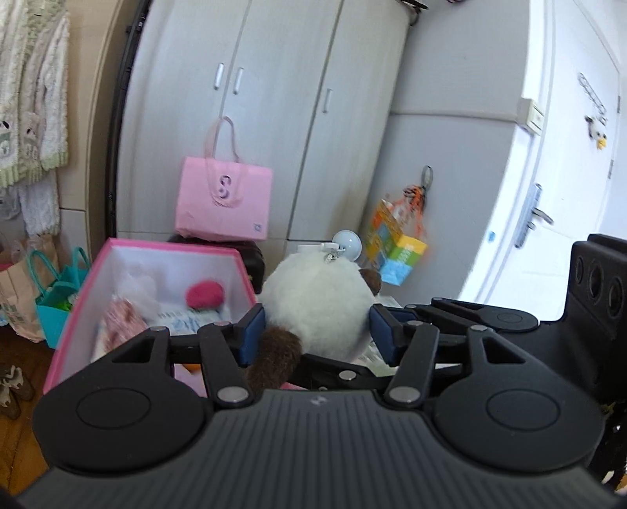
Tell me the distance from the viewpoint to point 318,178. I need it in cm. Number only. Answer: 118.2
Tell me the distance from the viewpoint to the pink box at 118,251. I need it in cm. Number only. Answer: 35.6
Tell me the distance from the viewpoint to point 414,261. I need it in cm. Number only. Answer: 96.3
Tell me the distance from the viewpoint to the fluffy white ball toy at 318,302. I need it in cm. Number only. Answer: 13.9
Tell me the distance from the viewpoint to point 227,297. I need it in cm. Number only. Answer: 43.9
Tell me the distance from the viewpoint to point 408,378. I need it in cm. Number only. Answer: 6.6
